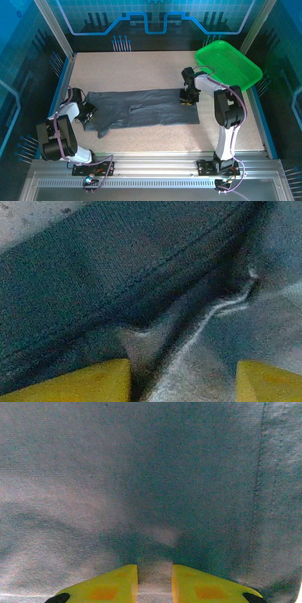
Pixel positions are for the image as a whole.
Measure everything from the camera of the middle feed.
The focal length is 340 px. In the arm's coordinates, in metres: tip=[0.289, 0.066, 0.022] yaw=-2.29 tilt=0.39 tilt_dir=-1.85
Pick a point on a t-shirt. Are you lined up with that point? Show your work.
T-shirt: pixel (187, 392)
Where the gripper would land: (182, 376)
Offset right in the picture: about 0.001 m
Offset up in the picture: about -0.006 m
Picture right, in the arm's axes = (cos(yaw), sin(yaw)) = (cos(-2.29), sin(-2.29)) = (-0.659, -0.752)
Picture up, in the arm's axes = (-sin(yaw), cos(yaw)) = (0.752, -0.659)
Move = offset right * picture right + offset up * picture up = 0.001 * (-0.659, -0.752) + (-0.006) * (0.752, -0.659) = (-0.005, 0.003) m
Target = tip + move = (0.289, 0.066) + (-0.005, 0.003) = (0.284, 0.069) m
Length of the move = sqrt((-0.005)^2 + 0.003^2) = 0.006 m
Lined up (within 0.02 m)? 0.006 < 0.02, so yes
